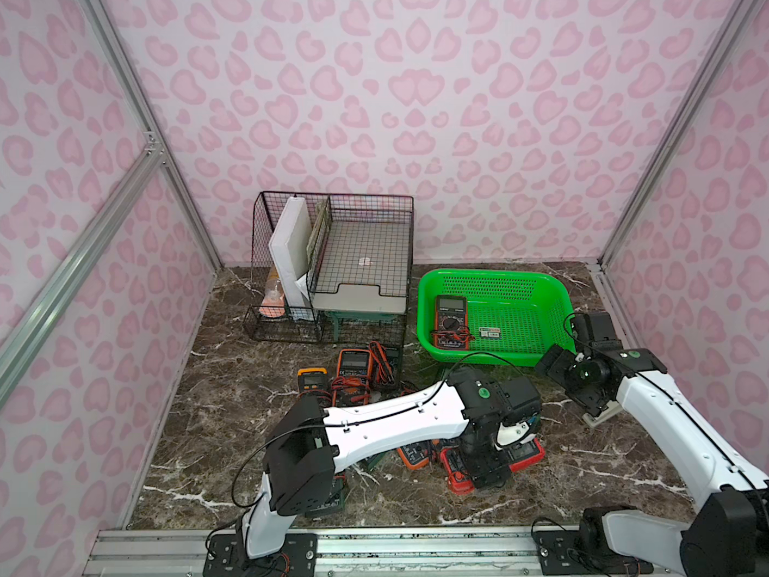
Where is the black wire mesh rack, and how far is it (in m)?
(327, 267), 1.064 m
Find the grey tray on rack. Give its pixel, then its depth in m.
(356, 260), 1.081 m
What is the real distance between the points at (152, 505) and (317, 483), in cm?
58.5
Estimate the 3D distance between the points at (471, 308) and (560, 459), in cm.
42.4
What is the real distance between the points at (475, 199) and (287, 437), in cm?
83.8
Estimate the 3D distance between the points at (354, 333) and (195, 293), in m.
0.493
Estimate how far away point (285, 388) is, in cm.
97.3
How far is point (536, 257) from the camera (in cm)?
126.9
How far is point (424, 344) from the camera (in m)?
0.938
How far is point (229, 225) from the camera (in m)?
1.167
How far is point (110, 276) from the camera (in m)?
0.824
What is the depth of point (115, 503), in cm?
82.7
